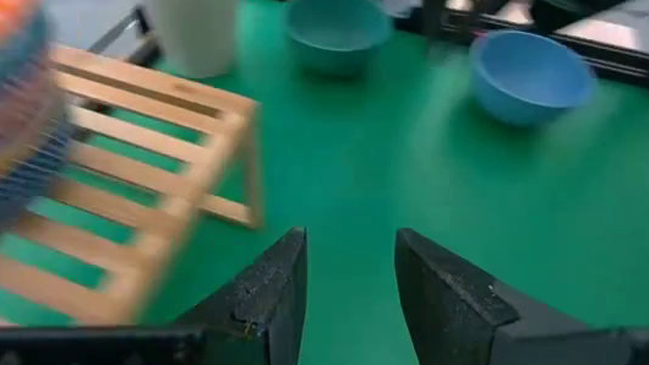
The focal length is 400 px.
Input: Pixel [293, 43] closer than pixel [66, 63]?
Output: Nope.
Input: I need the actual distance from pixel [187, 104] to pixel [461, 207], not the on-screen one. (in metres)
Output: 0.319
Input: I wonder if pixel [556, 305] is further away from the camera than pixel [301, 102].
Output: Nope.
